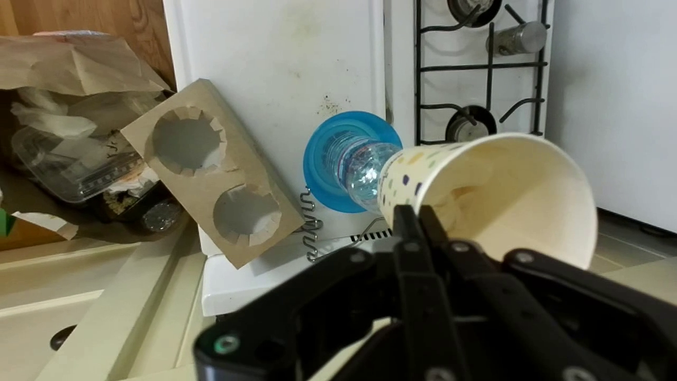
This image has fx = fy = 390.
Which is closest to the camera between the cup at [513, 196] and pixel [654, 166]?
The cup at [513, 196]
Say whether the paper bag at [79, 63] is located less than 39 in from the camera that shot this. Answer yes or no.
Yes
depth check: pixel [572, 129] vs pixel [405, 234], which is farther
Pixel [572, 129]
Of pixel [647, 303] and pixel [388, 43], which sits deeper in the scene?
Pixel [388, 43]
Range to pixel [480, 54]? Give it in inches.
25.6 in
